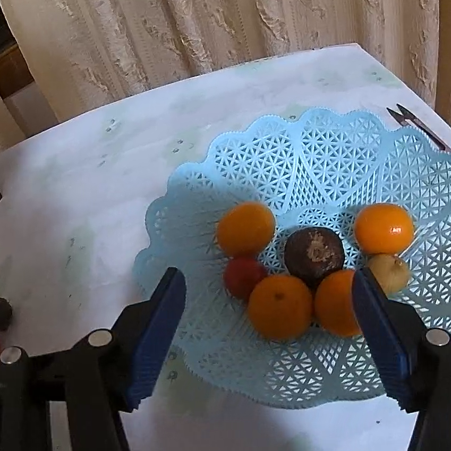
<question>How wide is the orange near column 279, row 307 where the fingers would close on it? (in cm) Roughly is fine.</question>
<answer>about 4 cm</answer>
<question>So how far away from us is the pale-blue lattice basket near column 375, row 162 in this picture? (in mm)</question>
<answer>about 244 mm</answer>
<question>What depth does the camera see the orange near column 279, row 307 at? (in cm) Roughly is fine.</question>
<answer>about 17 cm</answer>
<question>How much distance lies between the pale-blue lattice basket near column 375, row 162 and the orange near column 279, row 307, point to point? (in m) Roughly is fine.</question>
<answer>about 0.14 m</answer>
